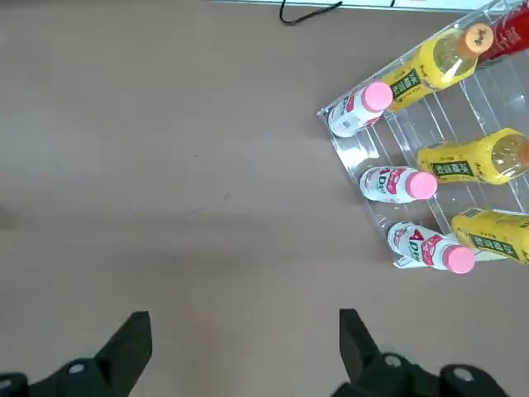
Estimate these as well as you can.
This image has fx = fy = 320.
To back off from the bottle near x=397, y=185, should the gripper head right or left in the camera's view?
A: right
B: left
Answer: B
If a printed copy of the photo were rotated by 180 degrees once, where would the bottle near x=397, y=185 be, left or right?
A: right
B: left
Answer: B
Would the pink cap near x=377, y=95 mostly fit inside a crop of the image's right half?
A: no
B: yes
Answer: B
